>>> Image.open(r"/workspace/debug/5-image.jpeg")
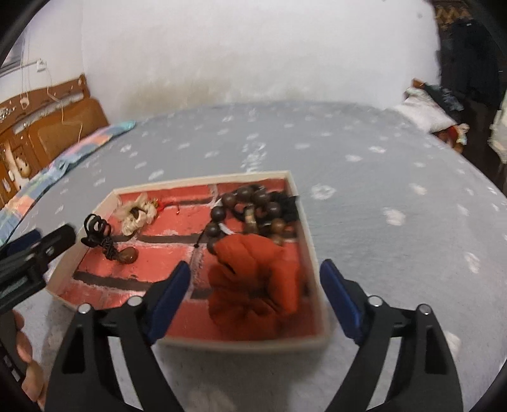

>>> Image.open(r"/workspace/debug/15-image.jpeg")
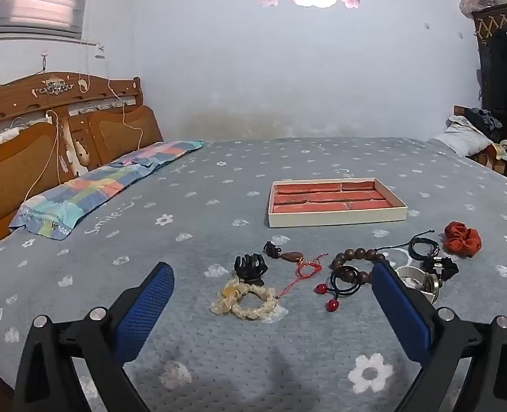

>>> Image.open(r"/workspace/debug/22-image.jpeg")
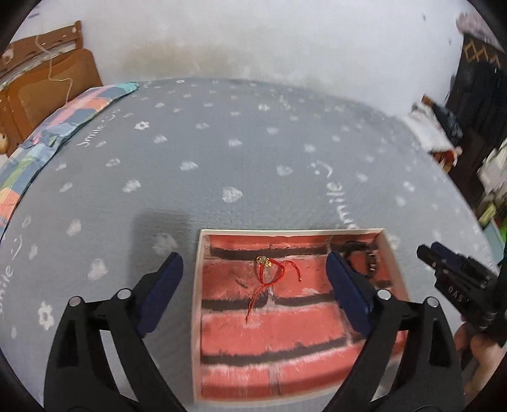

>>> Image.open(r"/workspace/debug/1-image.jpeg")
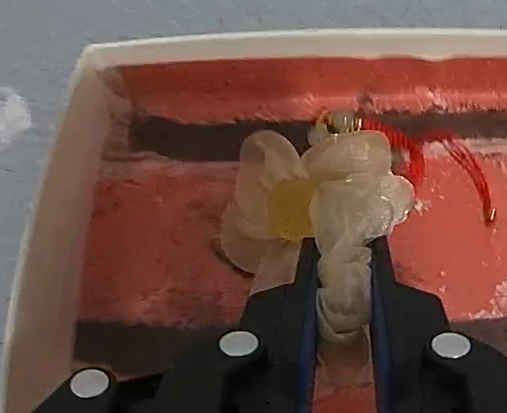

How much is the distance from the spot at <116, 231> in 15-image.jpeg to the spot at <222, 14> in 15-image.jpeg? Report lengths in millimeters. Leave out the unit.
1748

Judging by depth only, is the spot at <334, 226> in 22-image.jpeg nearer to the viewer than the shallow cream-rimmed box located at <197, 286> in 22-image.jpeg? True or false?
false

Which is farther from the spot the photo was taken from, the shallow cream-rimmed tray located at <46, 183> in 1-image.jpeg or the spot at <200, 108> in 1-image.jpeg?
spot at <200, 108> in 1-image.jpeg

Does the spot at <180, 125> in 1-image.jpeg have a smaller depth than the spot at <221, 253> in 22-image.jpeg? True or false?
true

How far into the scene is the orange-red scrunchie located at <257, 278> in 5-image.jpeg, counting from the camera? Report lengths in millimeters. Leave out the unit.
147

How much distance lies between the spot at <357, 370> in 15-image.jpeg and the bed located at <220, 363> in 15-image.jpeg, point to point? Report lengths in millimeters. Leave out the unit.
150

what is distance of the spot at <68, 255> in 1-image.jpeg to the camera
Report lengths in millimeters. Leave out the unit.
158

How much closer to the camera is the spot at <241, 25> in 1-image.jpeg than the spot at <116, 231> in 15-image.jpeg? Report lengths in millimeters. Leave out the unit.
345

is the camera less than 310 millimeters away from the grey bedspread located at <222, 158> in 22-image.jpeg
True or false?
false

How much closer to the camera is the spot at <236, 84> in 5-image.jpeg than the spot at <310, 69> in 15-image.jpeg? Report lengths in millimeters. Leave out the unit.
400

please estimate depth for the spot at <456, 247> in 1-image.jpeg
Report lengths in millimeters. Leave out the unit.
151

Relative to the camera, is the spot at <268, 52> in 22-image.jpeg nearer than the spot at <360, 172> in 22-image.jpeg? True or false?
false

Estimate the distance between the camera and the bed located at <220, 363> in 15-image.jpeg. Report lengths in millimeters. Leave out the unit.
227

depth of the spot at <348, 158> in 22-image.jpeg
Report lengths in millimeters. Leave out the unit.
530

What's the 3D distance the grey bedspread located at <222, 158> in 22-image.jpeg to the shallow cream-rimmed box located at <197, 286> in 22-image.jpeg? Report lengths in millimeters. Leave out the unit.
309

